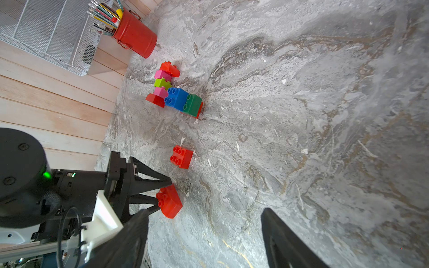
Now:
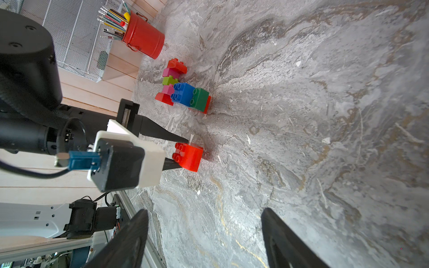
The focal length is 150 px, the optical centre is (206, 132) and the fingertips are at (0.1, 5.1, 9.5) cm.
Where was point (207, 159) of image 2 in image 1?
[197, 163]
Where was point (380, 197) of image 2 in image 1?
[344, 200]
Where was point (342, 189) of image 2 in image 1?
[315, 193]
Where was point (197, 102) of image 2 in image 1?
[190, 108]
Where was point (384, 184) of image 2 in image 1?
[347, 190]
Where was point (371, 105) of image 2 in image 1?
[340, 124]
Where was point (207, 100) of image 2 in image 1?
[200, 106]
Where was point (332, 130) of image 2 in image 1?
[310, 142]
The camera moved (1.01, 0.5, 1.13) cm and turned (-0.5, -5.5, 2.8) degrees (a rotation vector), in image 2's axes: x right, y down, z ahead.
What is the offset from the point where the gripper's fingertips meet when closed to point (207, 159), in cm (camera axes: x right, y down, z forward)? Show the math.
In image 1: (197, 163)
Lens distortion: small
Without the rotation = (197, 163) rotated by (0.5, 5.5, -2.8) degrees = (213, 162)
Shift in x = 213 - 207 = 6 px, too small to triangulate
Depth: about 25.3 cm
Right of the camera: about 0.1 cm
Down from the camera: about 4.4 cm
From the fingertips = (right, down, depth) - fingertips = (0.1, 4.4, 25.3) - (0.1, 5.1, 9.5) = (0.0, -0.7, 15.8) cm
Would the fingertips close on that exact spot? no
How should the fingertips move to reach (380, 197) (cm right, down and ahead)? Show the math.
In image 1: (344, 200)
Lens distortion: small
Without the rotation = (344, 200) rotated by (0.5, 5.5, -2.8) degrees = (376, 197)
Shift in x = 376 - 380 = -4 px, too small to triangulate
Depth: about 11.0 cm
Right of the camera: about 12.8 cm
Down from the camera: about 4.5 cm
From the fingertips = (right, down, depth) - fingertips = (12.8, 4.5, 11.0) - (0.1, 5.1, 9.5) = (12.7, -0.6, 1.5) cm
Would the fingertips close on that exact spot? no
